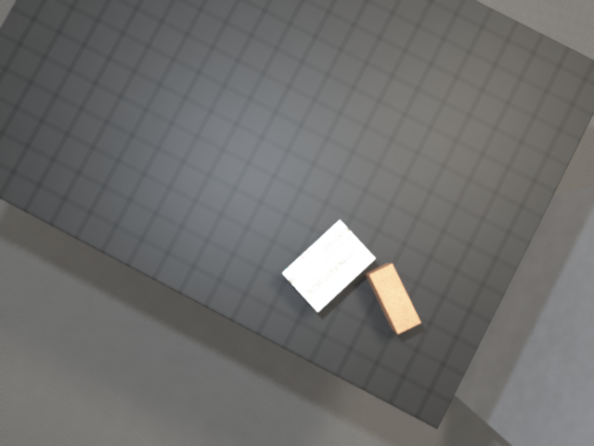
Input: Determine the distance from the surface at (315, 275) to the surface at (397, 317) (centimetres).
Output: approximately 15.9 cm
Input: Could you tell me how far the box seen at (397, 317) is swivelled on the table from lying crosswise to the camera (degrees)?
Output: approximately 64 degrees
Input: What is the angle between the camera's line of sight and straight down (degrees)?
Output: approximately 3 degrees
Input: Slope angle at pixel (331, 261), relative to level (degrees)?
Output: approximately 0 degrees
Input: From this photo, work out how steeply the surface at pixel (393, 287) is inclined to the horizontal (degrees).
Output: approximately 0 degrees
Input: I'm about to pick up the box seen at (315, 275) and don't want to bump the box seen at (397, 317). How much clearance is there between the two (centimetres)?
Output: approximately 1.3 cm
